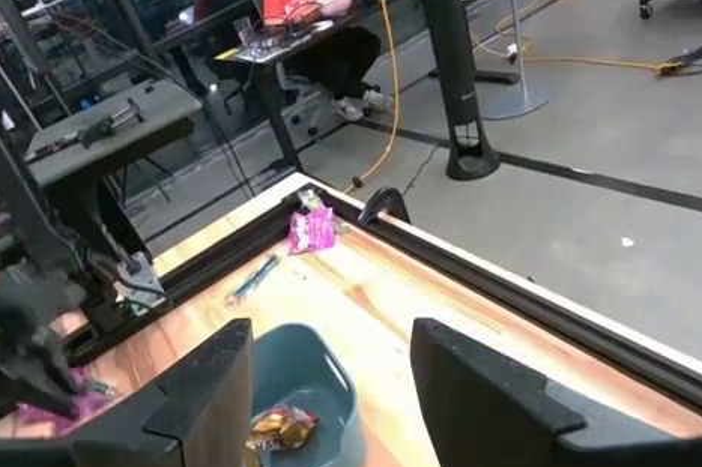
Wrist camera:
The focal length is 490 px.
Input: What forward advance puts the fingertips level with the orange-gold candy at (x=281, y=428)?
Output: Roughly 10.5 in ahead of the tips.
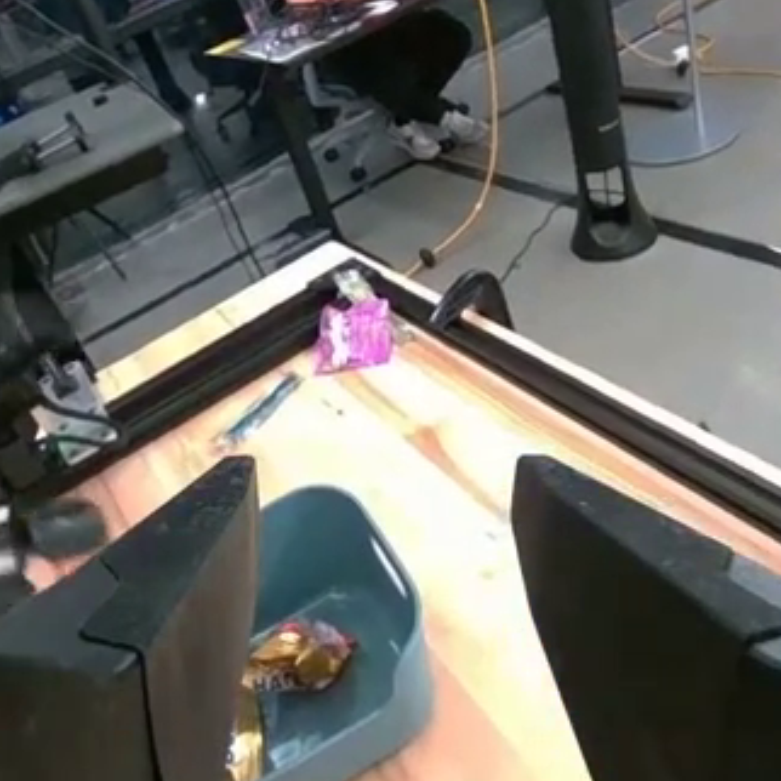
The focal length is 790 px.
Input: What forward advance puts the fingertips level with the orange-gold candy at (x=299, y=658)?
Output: Roughly 10.2 in ahead of the tips.
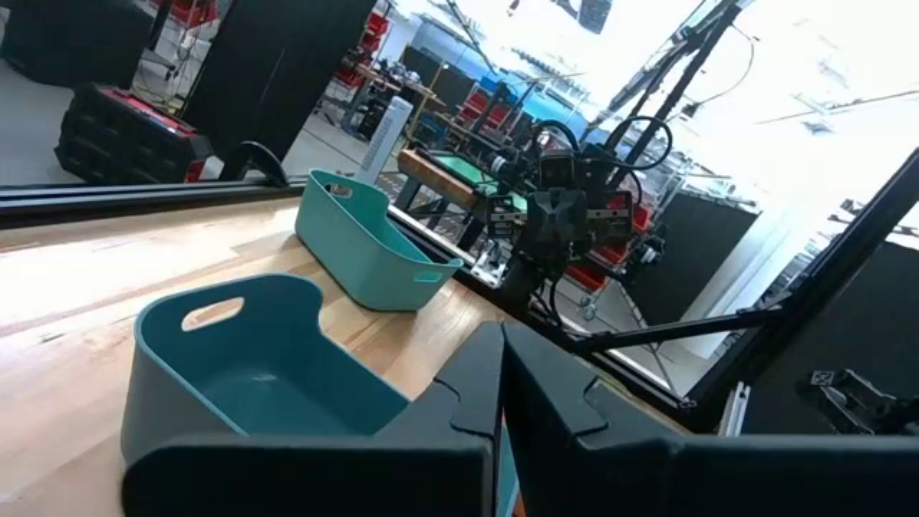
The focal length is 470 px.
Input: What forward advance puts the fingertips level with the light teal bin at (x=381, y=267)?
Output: Roughly 14.1 in ahead of the tips.
